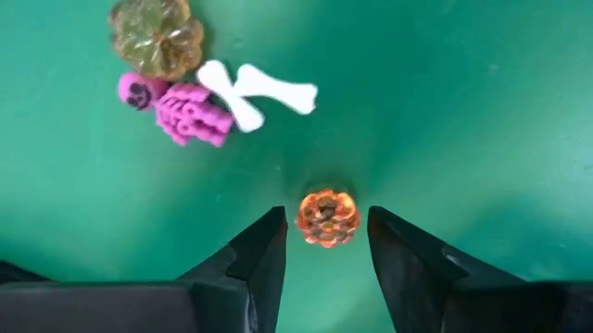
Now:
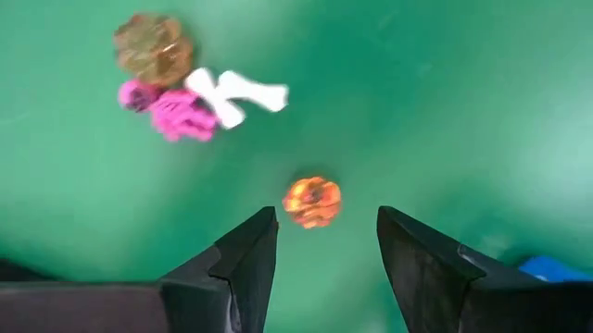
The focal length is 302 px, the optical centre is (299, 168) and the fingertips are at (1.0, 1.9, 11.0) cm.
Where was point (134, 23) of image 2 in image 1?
[133, 1]
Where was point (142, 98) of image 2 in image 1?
[144, 93]
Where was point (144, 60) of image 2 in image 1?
[145, 48]
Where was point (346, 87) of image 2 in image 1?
[388, 86]
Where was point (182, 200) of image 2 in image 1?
[188, 209]
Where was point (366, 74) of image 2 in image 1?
[415, 70]
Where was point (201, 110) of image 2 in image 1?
[214, 109]
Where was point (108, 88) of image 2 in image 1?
[105, 80]
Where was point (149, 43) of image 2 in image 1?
[152, 26]
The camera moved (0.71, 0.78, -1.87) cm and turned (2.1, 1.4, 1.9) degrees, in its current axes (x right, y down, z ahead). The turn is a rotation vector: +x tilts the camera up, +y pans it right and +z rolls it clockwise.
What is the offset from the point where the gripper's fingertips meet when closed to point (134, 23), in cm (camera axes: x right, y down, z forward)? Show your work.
Same point in image 1: (133, 1)
Lens distortion: small
With the camera's turn undone = (133, 1) rotated by (-2.1, -1.4, -1.9) degrees = (121, 19)
Parallax in x = 121 - 134 = -13 px
Pixels from centre = 121 - 299 = -178 px
Depth = (focal length * move right - pixels from centre * move ahead) / parallax = (302 * 0.71 - (-178) * (-1.87)) / (-13) = (214.42 - 332.86) / (-13) = -118.44 / (-13) = 9.1 cm
Right of the camera = (x - centre x) * depth / focal length = (134 - 299) * 9.1 / 302 = -5.0 cm
Down from the camera = (y - centre y) * depth / focal length = (23 - 168) * 9.1 / 302 = -4.4 cm
Offset = (right, down, depth) - fingertips = (-5.0, -4.4, 9.1) - (1.0, 1.9, 11.0) = (-6.0, -6.3, -1.9) cm
Would closing now pinch that exact spot? no
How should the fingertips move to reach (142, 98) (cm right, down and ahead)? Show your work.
Same point in image 1: (144, 93)
Lens distortion: small
With the camera's turn undone = (144, 93) rotated by (-2.1, -1.4, -1.9) degrees = (134, 109)
Parallax in y = 109 - 98 = 11 px
Pixels from centre = 109 - 168 = -59 px
Depth = (focal length * move down - pixels from centre * move ahead) / parallax = (302 * 0.78 - (-59) * (-1.87)) / 11 = (235.56 - 110.33) / 11 = 125.23 / 11 = 11.4 cm
Right of the camera = (x - centre x) * depth / focal length = (142 - 299) * 11.4 / 302 = -5.9 cm
Down from the camera = (y - centre y) * depth / focal length = (98 - 168) * 11.4 / 302 = -2.6 cm
Offset = (right, down, depth) - fingertips = (-5.9, -2.6, 11.4) - (1.0, 1.9, 11.0) = (-6.9, -4.5, 0.4) cm
Would closing now pinch that exact spot? no
